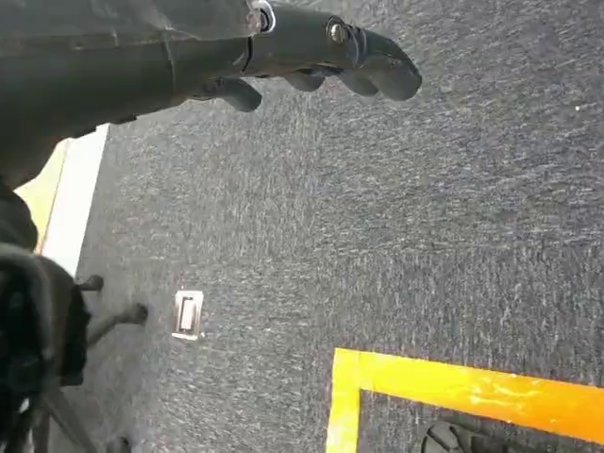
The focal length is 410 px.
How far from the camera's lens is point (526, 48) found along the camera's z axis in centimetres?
59.5

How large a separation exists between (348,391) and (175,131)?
3.174 feet

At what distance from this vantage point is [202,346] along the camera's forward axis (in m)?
0.989

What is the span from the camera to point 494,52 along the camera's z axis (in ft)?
2.055

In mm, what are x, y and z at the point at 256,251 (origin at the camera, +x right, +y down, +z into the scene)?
(-103, 57, 925)

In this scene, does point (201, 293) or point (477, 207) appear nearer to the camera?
point (477, 207)

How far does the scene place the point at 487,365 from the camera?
1.784ft

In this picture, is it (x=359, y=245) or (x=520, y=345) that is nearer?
(x=520, y=345)

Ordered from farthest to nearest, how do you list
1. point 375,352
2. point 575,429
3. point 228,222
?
point 228,222
point 375,352
point 575,429

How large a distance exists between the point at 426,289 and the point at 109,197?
1.293 metres

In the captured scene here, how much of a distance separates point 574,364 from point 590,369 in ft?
0.055

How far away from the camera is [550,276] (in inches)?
20.09

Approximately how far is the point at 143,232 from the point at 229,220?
434 mm

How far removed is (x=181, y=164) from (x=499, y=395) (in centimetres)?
102.5

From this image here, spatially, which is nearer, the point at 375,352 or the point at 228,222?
the point at 375,352

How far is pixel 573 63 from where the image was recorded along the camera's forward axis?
54.5 centimetres

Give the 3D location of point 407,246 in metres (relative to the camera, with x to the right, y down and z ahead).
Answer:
(0.175, 0.034, 0.666)

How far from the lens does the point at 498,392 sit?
20.71 inches

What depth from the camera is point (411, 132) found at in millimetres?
703

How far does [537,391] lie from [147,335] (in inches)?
39.45

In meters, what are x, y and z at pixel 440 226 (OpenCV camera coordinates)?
(0.220, 0.001, 0.632)

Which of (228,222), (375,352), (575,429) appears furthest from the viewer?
(228,222)

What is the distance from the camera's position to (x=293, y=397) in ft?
2.538
